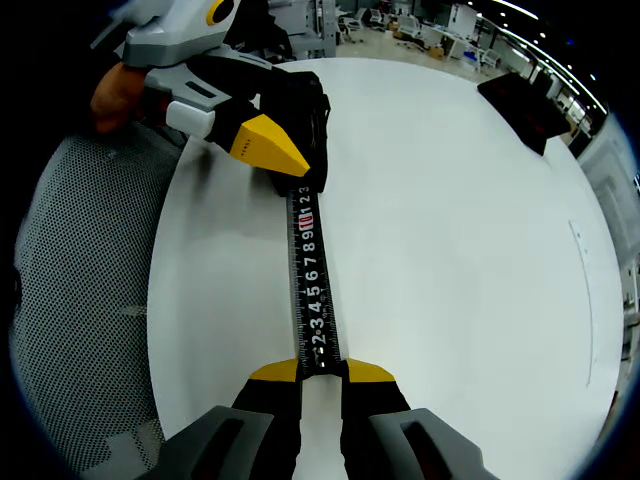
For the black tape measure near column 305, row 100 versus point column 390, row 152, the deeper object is point column 390, row 152.
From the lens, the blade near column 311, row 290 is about 122 mm away.
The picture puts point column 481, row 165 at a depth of 180 mm.
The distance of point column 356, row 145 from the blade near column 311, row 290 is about 148 mm.
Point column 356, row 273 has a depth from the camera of 146 mm.
